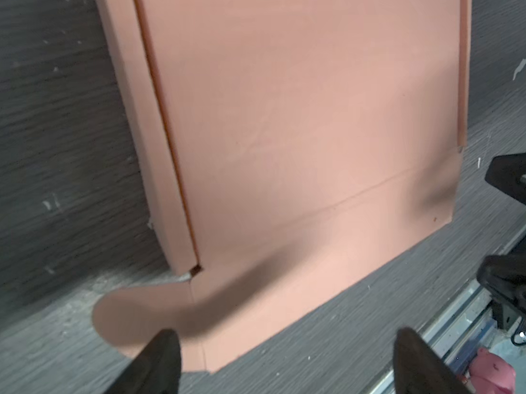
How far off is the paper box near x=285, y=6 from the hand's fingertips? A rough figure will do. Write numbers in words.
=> Ten centimetres
